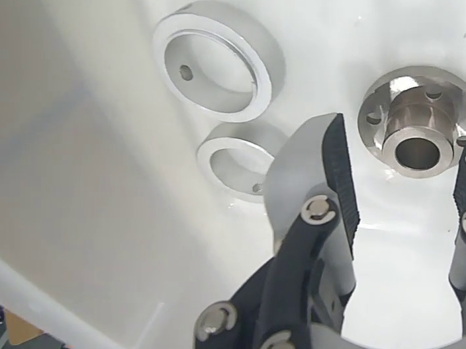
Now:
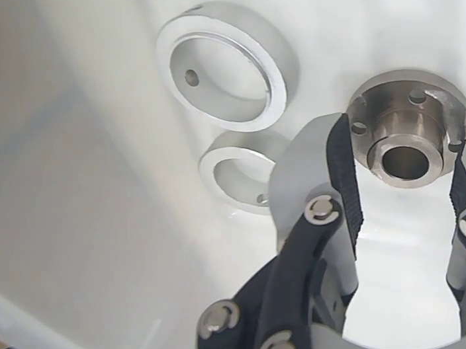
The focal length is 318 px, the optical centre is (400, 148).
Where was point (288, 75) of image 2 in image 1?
[274, 68]
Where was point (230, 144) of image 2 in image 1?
[224, 135]
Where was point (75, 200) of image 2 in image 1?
[82, 190]
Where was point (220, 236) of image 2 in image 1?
[221, 227]
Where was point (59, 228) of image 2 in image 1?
[68, 216]
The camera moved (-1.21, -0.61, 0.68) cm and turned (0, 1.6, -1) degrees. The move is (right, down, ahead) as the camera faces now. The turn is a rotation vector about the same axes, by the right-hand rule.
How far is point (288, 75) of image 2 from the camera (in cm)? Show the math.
In image 1: (274, 68)
Lens distortion: small
With the camera's turn undone = (274, 68) rotated by (0, -1.6, 1) degrees = (265, 65)
Disparity in x = 265 − 288 = -23 px
Pixels from centre = 265 − 400 = -135 px
Depth = (focal length × move right − pixels from centre × move ahead) ÷ disparity = (318 × (-1.21) − (-135) × 0.68) ÷ (-23) = (-384.78 − (-91.8)) ÷ (-23) = -292.98 ÷ (-23) = 12.7 cm
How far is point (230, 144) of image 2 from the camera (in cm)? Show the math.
In image 1: (224, 135)
Lens distortion: small
With the camera's turn undone = (224, 135) rotated by (0, -1.6, 1) degrees = (212, 132)
Disparity in x = 212 − 230 = -18 px
Pixels from centre = 212 − 400 = -188 px
Depth = (focal length × move right − pixels from centre × move ahead) ÷ disparity = (318 × (-1.21) − (-188) × 0.68) ÷ (-18) = (-384.78 − (-127.84)) ÷ (-18) = -256.94 ÷ (-18) = 14.3 cm
